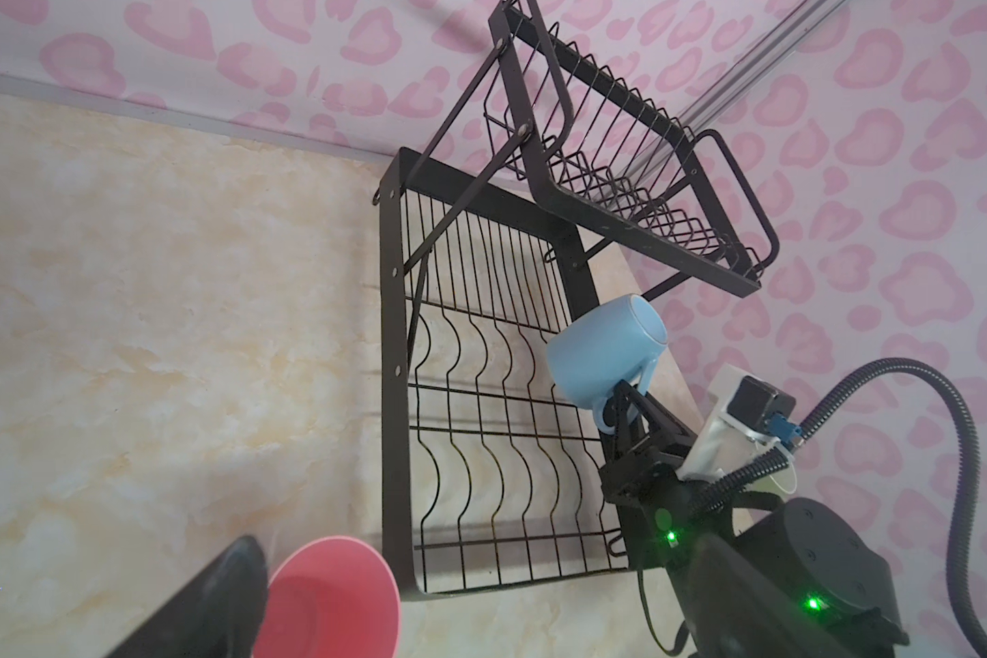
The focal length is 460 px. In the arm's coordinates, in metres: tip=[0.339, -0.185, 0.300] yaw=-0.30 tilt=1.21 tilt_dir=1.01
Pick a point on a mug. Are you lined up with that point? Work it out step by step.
Mug: pixel (594, 353)
Going straight down, the gripper lands at: (215, 641)
Error right in the picture ≈ 0.247 m
Error up in the picture ≈ 0.216 m
Picture right, in the arm's axes = (cos(yaw), sin(yaw)) = (cos(-0.30), sin(-0.30)) = (0.955, -0.296)
Picture up, in the arm's axes = (-sin(yaw), cos(yaw)) = (0.296, 0.955)
Move = error right · picture right + error up · picture up = 0.247 · (0.955, -0.296) + 0.216 · (0.296, 0.955) = (0.300, 0.133) m
New position = tip + move = (0.339, -0.185) + (0.300, 0.133) = (0.639, -0.052) m
Distance to move = √(0.300² + 0.133²) = 0.328 m
Lined up (within 0.02 m)? 0.328 ≥ 0.02, so no
